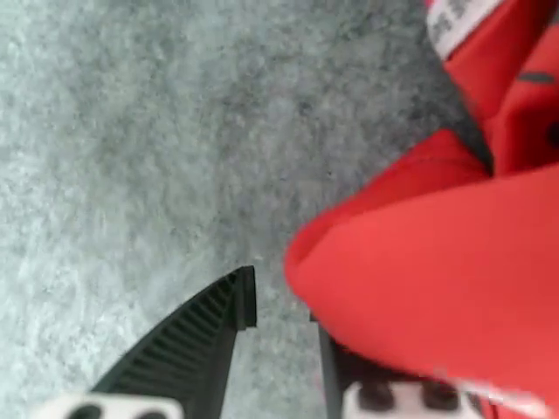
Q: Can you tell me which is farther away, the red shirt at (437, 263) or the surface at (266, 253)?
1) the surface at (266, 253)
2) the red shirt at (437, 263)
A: 1)
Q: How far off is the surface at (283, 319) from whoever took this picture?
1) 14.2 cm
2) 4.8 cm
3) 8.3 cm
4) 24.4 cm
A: 1)
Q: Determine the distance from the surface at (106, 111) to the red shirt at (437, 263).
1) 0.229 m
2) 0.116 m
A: 2)
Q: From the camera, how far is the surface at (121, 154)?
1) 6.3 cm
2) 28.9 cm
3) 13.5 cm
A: 3)
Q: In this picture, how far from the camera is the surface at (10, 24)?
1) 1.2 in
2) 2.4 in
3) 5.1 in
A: 3)
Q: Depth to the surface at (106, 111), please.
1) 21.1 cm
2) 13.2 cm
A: 2)
